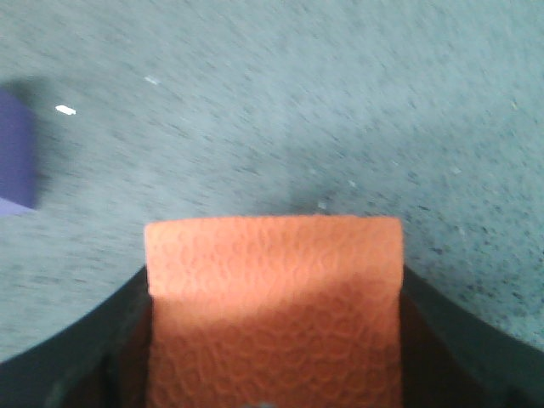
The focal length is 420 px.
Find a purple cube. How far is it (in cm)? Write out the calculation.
Position in the image: (18, 195)
Edge pixels: (17, 99), (17, 213)
Size in pixels = 213 − 99 = 114 px
Physical size ≈ 6.1 cm
Depth = focal length × physical size ÷ size in pixels = 420 × 6.1 ÷ 114 = 22.5 cm
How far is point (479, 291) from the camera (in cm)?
20.4
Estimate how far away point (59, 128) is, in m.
0.235
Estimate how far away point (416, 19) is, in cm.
24.5
